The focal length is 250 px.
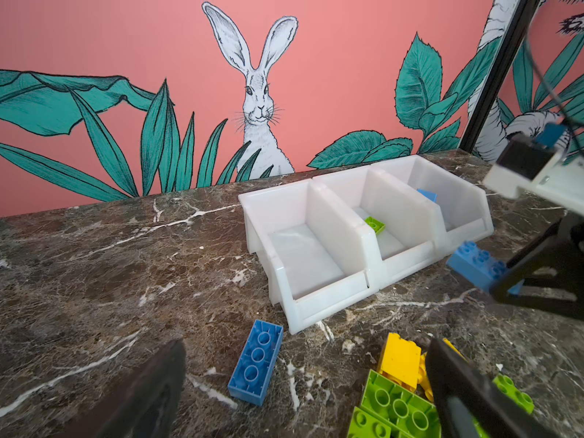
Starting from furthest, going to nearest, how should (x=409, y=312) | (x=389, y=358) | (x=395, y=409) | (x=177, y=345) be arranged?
(x=409, y=312) → (x=389, y=358) → (x=395, y=409) → (x=177, y=345)

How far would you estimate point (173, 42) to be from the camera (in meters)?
0.404

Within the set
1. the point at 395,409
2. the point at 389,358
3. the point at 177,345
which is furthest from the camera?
the point at 389,358

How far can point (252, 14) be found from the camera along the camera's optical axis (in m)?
0.420

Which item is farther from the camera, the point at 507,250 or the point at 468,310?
the point at 507,250

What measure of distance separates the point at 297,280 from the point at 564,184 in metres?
0.281

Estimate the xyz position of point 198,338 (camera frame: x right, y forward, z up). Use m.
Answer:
(-0.103, 0.280, -0.122)

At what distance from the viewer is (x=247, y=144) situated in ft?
1.764

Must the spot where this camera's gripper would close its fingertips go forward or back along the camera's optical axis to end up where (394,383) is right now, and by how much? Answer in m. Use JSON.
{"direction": "forward", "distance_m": 0.127}

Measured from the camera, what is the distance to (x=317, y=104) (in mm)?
544

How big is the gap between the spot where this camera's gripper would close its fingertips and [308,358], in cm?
19.3

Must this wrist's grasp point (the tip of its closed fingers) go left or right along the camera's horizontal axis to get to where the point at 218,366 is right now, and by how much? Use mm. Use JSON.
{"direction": "left", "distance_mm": 78}

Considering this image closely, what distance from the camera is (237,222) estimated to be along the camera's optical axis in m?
0.433

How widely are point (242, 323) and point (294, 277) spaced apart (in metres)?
0.087

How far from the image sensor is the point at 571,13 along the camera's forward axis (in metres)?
0.497

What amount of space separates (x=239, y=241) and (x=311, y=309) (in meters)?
0.178

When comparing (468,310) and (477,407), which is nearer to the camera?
(477,407)

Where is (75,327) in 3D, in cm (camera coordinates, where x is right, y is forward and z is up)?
(-24.0, 28.8, -11.2)

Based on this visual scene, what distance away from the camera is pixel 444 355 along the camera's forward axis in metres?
0.083

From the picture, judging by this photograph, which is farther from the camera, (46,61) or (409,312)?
(46,61)

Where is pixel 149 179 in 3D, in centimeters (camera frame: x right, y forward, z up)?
(-28.5, 50.6, 7.5)

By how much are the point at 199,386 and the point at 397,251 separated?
0.310 m

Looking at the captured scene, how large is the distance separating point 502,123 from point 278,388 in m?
0.852

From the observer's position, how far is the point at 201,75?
44.2 centimetres

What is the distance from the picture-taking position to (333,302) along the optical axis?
0.905 ft

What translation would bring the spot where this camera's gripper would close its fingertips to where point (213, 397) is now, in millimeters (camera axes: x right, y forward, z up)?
(-76, 143, -108)

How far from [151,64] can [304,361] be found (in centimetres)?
47.5
